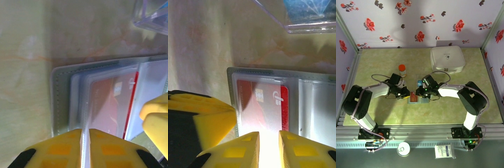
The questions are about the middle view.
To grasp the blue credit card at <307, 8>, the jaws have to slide right.
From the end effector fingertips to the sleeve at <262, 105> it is 32mm.
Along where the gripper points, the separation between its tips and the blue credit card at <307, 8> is 9mm.
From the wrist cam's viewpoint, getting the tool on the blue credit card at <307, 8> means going up.
